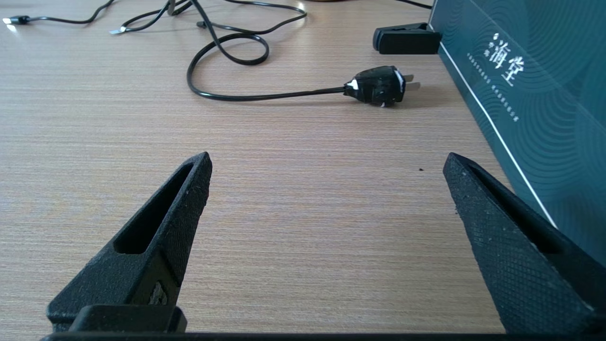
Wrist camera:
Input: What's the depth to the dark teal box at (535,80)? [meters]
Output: 0.161 meters
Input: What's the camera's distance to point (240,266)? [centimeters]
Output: 15.1 centimeters
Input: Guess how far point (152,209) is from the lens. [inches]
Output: 3.4 inches
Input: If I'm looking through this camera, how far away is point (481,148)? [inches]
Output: 7.9 inches
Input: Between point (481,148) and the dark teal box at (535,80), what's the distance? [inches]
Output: 2.1 inches
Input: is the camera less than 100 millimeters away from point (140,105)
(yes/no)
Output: No
